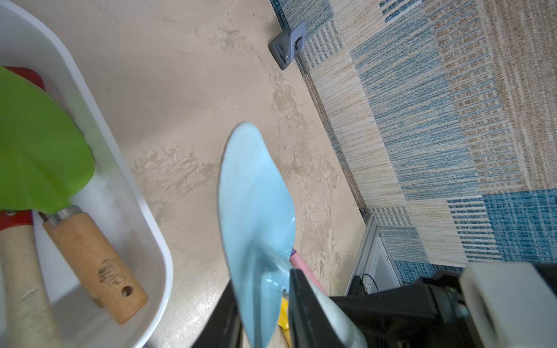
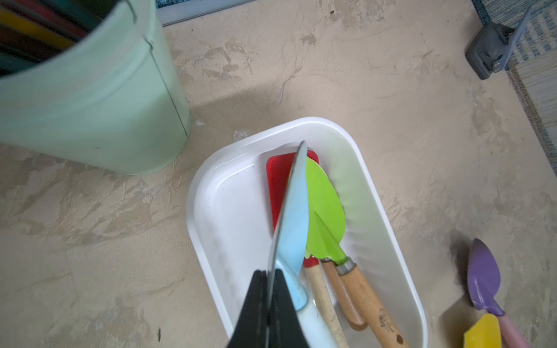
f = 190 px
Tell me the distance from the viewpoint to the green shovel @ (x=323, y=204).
21.7 centimeters
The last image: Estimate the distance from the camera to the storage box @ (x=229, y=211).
20.6 centimeters
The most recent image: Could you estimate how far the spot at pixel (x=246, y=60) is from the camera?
23.8 centimeters
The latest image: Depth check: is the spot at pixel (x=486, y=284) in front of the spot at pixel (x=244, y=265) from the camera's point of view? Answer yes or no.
no
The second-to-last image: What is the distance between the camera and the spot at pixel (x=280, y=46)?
42.1 centimeters
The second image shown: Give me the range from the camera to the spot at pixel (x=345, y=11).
29.1 centimeters
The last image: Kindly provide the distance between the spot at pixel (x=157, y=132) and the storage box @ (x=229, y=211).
10.3 centimeters
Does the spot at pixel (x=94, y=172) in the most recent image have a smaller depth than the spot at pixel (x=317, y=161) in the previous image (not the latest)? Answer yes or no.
yes
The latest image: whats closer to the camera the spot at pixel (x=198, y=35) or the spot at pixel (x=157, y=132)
the spot at pixel (x=157, y=132)
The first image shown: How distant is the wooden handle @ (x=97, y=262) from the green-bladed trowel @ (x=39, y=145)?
10.0 centimeters
